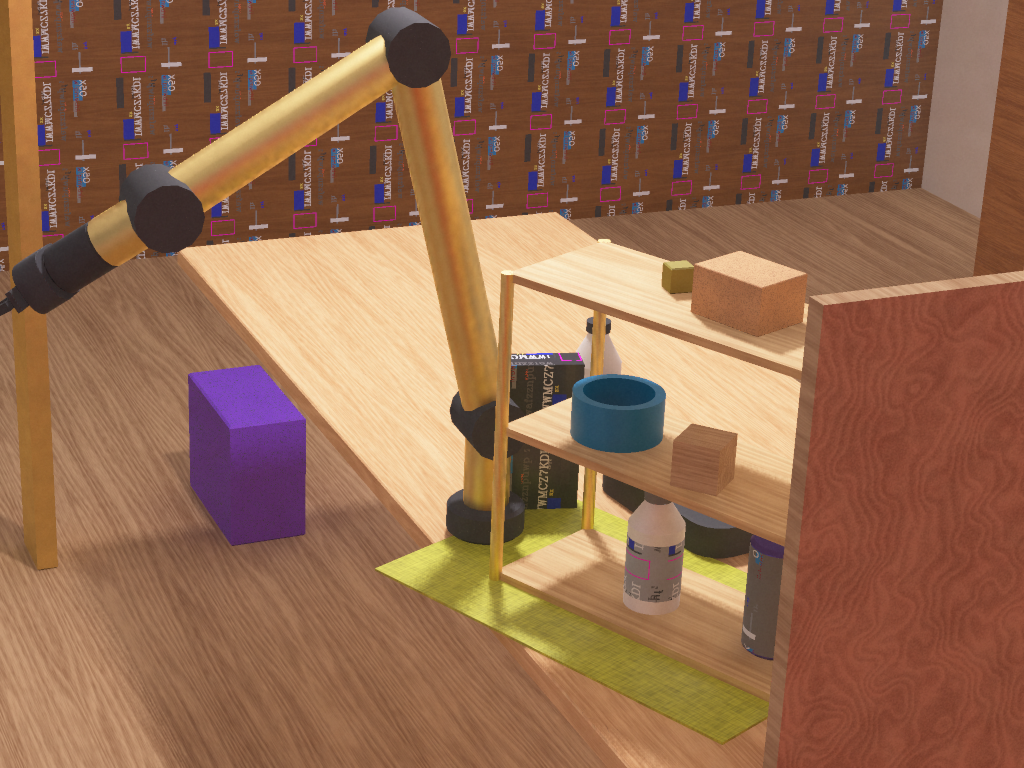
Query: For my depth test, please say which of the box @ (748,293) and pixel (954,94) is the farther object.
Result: Pixel (954,94).
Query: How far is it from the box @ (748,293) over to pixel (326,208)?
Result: 3.47 metres.
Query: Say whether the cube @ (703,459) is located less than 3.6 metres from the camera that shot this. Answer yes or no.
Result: Yes.
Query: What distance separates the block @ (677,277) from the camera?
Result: 2.11 metres.
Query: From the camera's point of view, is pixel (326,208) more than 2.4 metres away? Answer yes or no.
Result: Yes.
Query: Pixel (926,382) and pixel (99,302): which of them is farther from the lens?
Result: Pixel (99,302).
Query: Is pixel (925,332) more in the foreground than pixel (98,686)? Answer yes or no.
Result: Yes.
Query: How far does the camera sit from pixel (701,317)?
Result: 2.06 metres.
